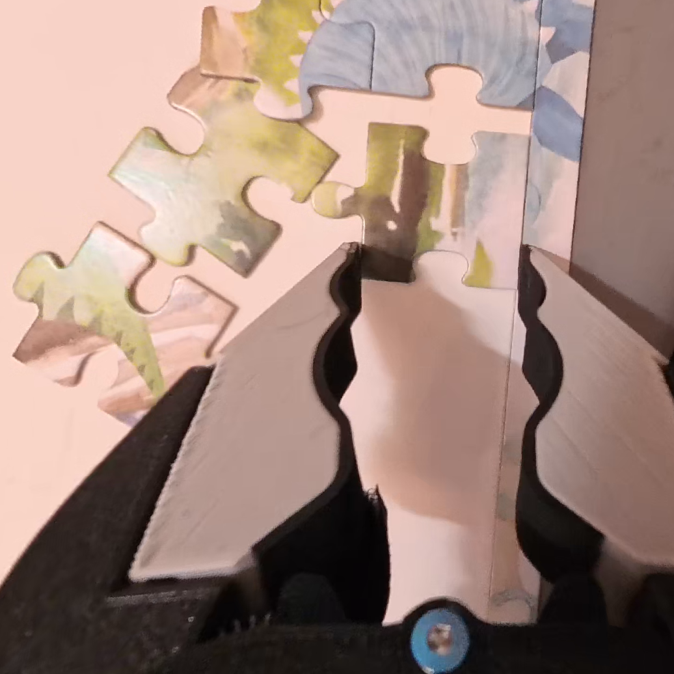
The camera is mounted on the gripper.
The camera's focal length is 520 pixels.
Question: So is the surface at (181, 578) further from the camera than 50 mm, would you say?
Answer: Yes

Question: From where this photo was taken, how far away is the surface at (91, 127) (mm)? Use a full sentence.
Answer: The distance from the camera to the surface at (91, 127) is 163 mm.

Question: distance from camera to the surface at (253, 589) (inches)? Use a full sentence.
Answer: In camera coordinates, the surface at (253, 589) has a depth of 2.7 in.

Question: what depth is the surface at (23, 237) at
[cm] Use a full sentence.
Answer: The estimated depth of the surface at (23, 237) from the camera is 17.1 cm.

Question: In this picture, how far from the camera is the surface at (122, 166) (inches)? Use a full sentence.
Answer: The depth of the surface at (122, 166) is 6.4 in.

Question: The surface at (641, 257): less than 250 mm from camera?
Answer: Yes

